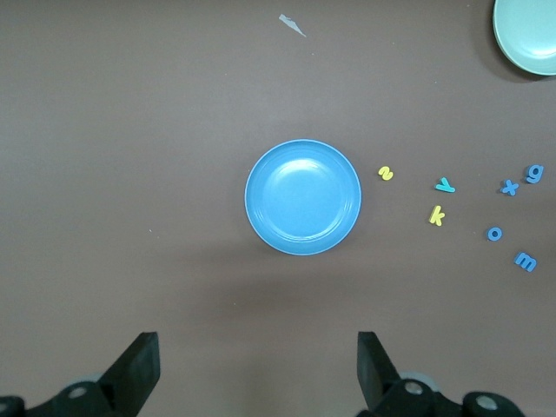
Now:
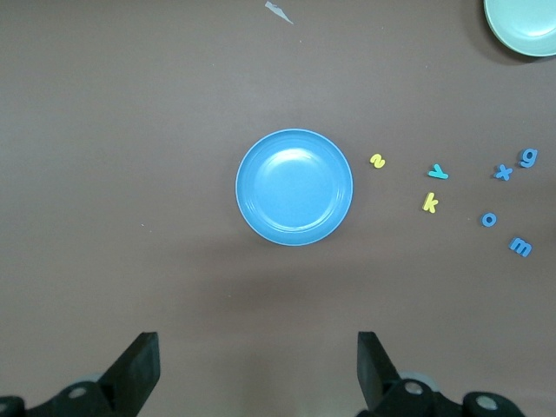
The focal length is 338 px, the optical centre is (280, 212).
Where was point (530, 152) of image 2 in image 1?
[536, 168]
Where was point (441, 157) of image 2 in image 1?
[448, 171]
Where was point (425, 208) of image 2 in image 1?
[431, 220]
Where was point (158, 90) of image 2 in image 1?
[171, 98]
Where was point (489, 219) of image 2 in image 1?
[495, 233]
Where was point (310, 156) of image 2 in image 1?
[319, 167]
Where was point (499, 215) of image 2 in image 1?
[504, 229]
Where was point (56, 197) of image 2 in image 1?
[66, 201]
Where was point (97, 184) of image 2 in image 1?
[107, 189]
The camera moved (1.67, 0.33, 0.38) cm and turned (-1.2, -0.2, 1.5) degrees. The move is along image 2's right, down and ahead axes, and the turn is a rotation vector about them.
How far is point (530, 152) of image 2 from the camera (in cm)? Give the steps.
Match in image 1: (536, 168)
Lens distortion: small
With the camera's turn undone = (536, 168) rotated by (1.2, 0.2, -1.5) degrees = (537, 154)
Disparity in x = 537 - 530 = 7 px, too small to triangulate
Estimated depth ≈ 58.3 cm
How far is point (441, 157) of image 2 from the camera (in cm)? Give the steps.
Match in image 1: (448, 171)
Lens distortion: small
With the camera's turn undone = (448, 171) rotated by (1.2, 0.2, -1.5) degrees = (449, 159)
Disparity in x = 449 - 441 = 8 px, too small to triangulate
Estimated depth ≈ 58.6 cm
